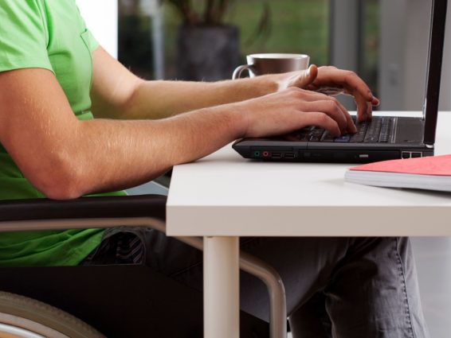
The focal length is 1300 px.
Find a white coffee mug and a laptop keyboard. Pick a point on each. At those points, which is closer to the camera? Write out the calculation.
White coffee mug: pixel (272, 64), depth ≈ 214.9 cm
Laptop keyboard: pixel (361, 136), depth ≈ 174.5 cm
Comparison: 174.5 < 214.9
Closer to the camera: laptop keyboard
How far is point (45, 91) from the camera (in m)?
1.647
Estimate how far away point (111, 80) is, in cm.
218.9
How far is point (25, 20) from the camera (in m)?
1.697
